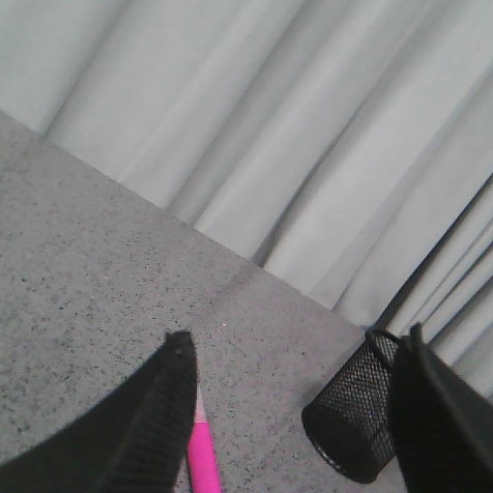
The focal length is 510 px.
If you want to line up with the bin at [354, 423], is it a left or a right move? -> Right.
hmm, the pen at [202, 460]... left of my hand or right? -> Left.
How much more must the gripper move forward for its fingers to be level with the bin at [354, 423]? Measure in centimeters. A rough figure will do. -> Approx. 24 centimeters.
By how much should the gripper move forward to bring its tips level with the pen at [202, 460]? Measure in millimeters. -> Approx. 144 millimeters.
